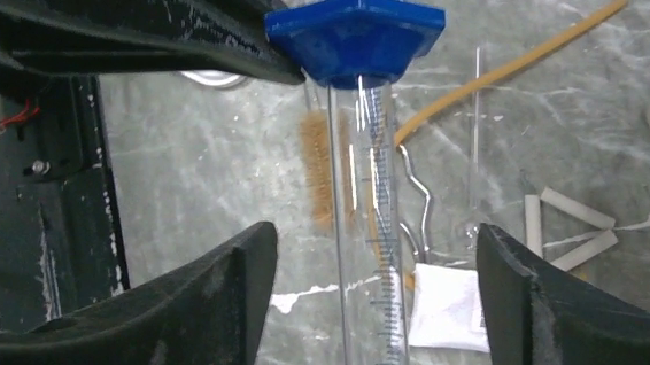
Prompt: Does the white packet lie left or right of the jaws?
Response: right

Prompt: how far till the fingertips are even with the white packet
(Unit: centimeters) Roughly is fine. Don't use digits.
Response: seven centimetres

